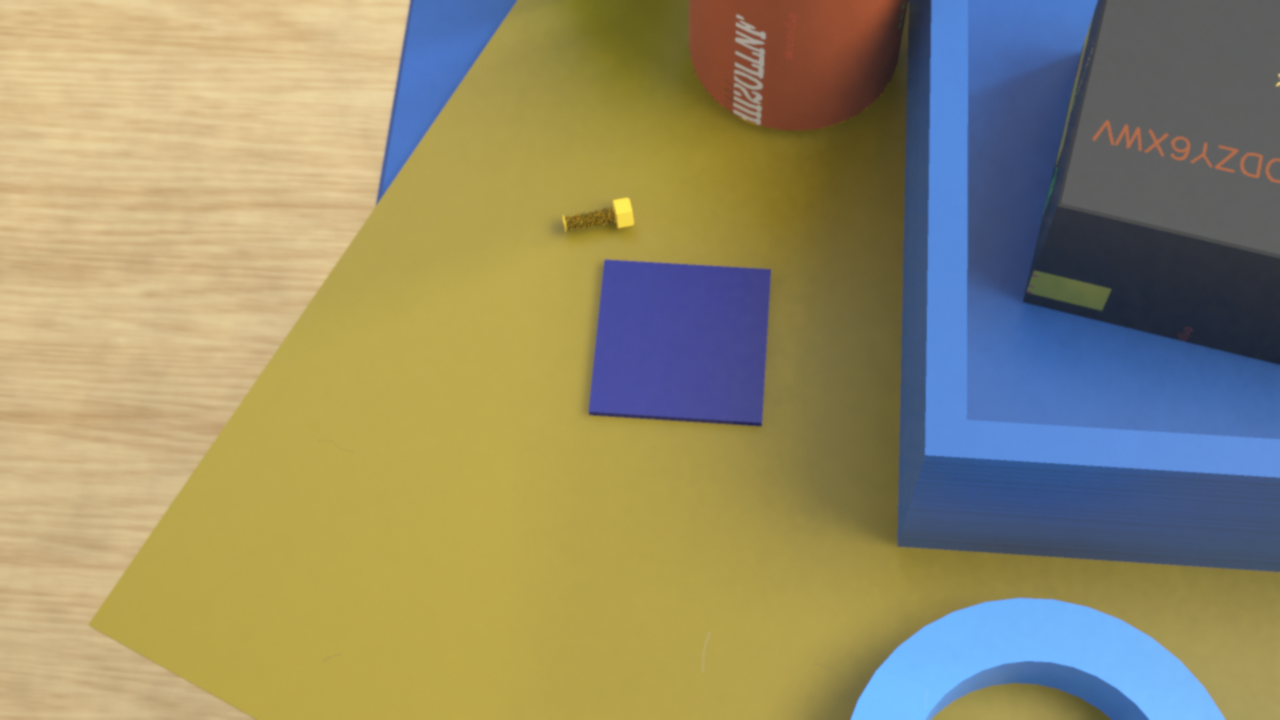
Prompt: So how far away from us is the bolt located at column 605, row 215 in this picture? Roughly is fine. Answer in a sentence.
Response: The range from the camera to the bolt located at column 605, row 215 is 24 inches.

Prompt: How far is the point at column 1261, row 474 to the bolt located at column 605, row 215? Roughly is fine. Answer in a sentence.
Response: The straight-line distance between the point at column 1261, row 474 and the bolt located at column 605, row 215 is 9 inches.

Prompt: Can you estimate how far the point at column 837, row 106 is from the tile located at column 681, row 343? Roughly is fine. Answer in a sentence.
Response: The distance separating the tile located at column 681, row 343 and the point at column 837, row 106 is roughly 4 inches.

Prompt: Estimate depth: the tile located at column 681, row 343. Roughly is fine. Answer in a sentence.
Response: Measured from the camera, the tile located at column 681, row 343 is 23 inches away.

Prompt: What distance is the point at column 931, row 101 from the camera at? Roughly is fine. Answer in a sentence.
Response: The point at column 931, row 101 lies at roughly 21 inches from the camera.

